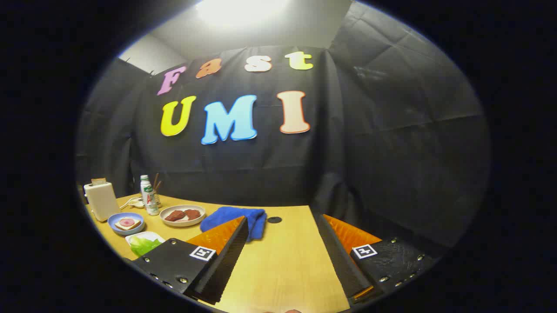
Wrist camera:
hey which is further back, the beige plate at (182, 215) or the spot at pixel (286, 80) The spot at pixel (286, 80)
hey which is further back, the blue cloth at (255, 221) or the spot at pixel (291, 197) The spot at pixel (291, 197)
hey which is further back, the spot at pixel (312, 258) or the spot at pixel (203, 164) The spot at pixel (203, 164)
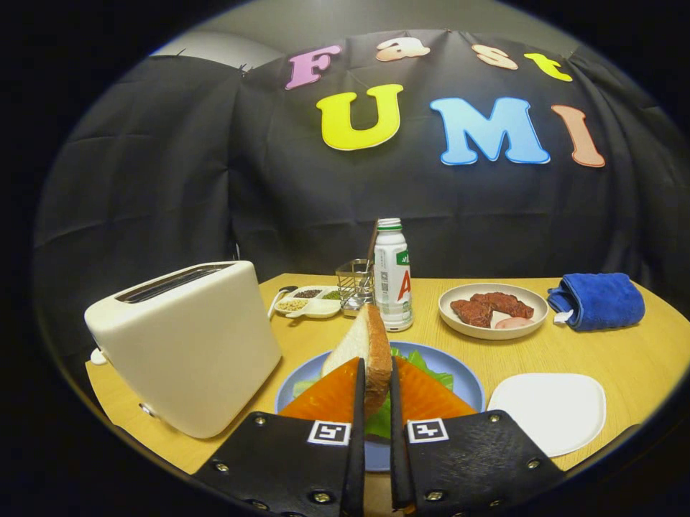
hey which is further back, the white bottle at (393, 276) or the white toaster at (188, 344) The white bottle
hey which is further back, the spot at pixel (267, 192) or the spot at pixel (436, 238) The spot at pixel (267, 192)
hey which is further back, the spot at pixel (323, 314) or the blue plate at (464, 380) The spot at pixel (323, 314)
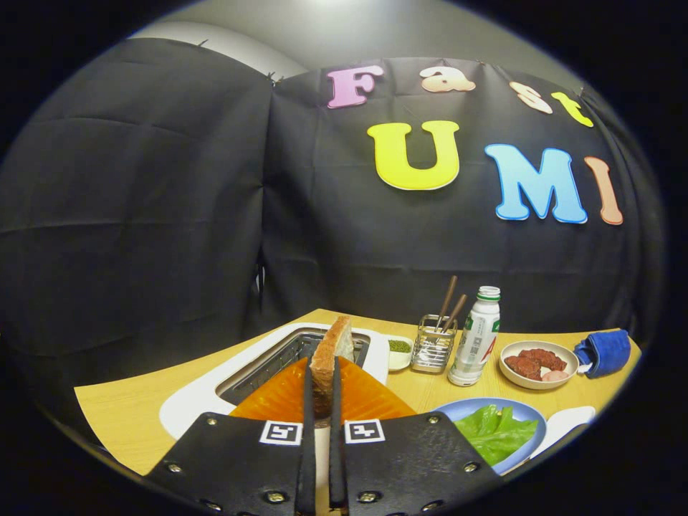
hey which is further back, the blue plate at (471, 405) or the spot at pixel (409, 201) The spot at pixel (409, 201)
hey which is further back, the utensil holder at (433, 344) or the bottle at (477, 337) The utensil holder
hey which is further back, the spot at pixel (251, 292) or the spot at pixel (353, 241) The spot at pixel (251, 292)
